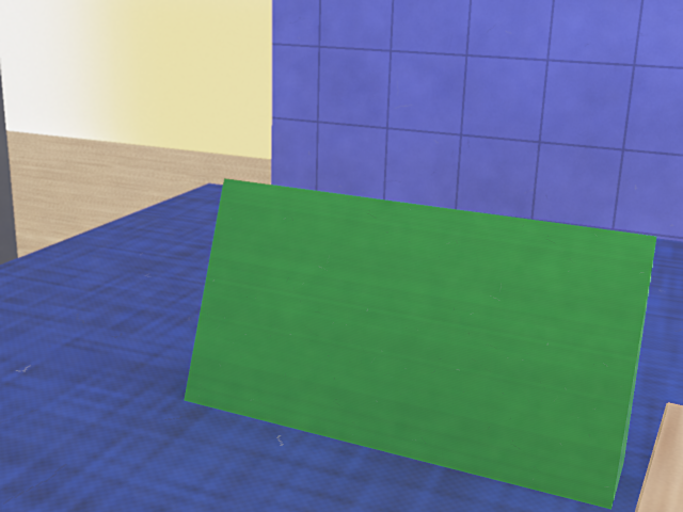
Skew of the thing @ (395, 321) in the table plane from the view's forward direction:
66°
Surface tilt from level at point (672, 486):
0°
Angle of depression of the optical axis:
18°
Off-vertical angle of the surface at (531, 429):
21°
